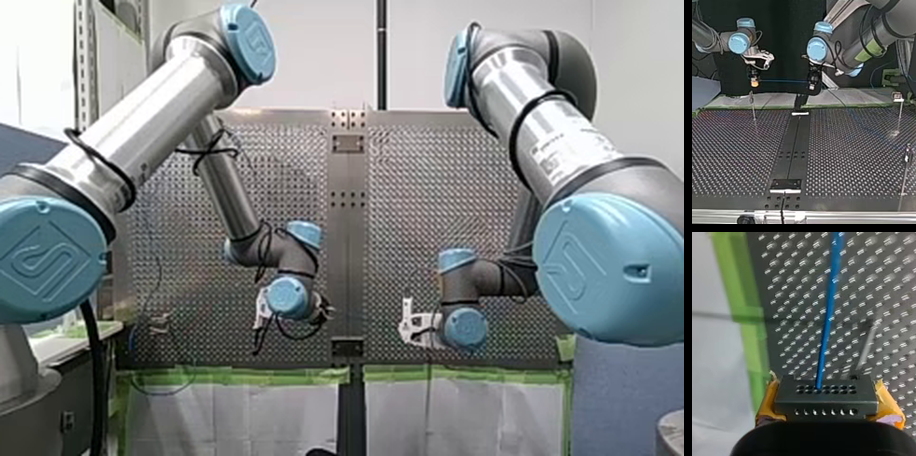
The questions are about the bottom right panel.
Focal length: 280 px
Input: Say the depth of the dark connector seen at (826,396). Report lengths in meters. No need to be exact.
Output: 0.11
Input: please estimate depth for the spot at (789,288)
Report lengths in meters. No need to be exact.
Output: 0.36
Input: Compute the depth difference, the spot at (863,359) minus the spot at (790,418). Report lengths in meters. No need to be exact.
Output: 0.26
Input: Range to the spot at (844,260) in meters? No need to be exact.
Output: 0.32
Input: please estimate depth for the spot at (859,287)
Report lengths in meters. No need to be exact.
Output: 0.33
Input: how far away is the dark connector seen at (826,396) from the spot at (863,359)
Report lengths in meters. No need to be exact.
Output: 0.27
